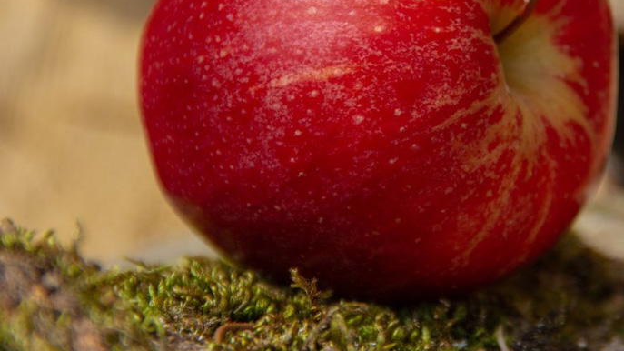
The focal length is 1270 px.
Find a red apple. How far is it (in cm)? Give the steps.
Pixel: (381, 77)
Opposite edges: (144, 99), (613, 55)
Span in the image = √((613 − 144)² + (99 − 55)²) = 471 px
True span ≈ 7.4 cm
Depth = focal length × true span ÷ span in the image = 1270 × 7.4 ÷ 471 = 20.0 cm
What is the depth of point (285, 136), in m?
0.19
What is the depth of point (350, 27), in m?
0.19
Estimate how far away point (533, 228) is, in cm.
20.7
